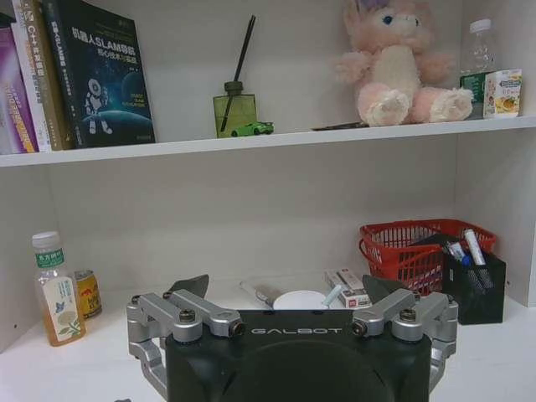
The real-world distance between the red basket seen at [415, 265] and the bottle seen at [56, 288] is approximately 66 centimeters.
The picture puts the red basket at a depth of 64 centimeters.
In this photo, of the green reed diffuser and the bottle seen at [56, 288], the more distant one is the green reed diffuser.
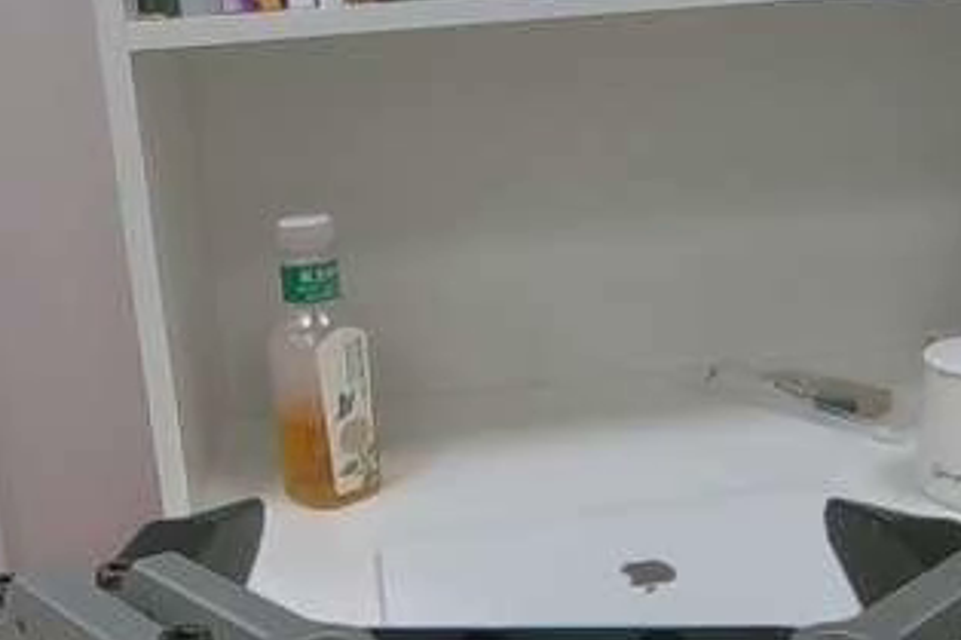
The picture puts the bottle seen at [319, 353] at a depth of 82 centimeters.
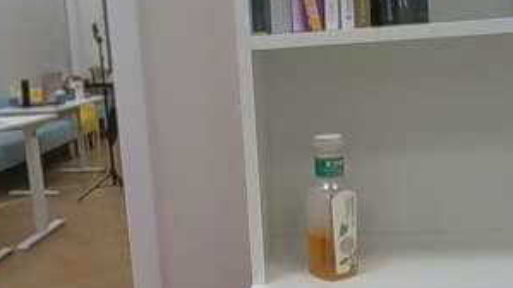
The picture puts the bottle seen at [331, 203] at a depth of 92 centimeters.
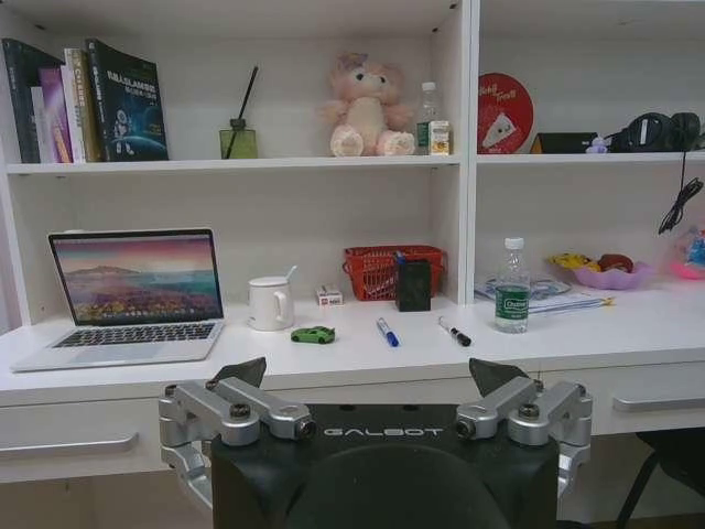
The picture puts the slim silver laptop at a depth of 85 centimeters.
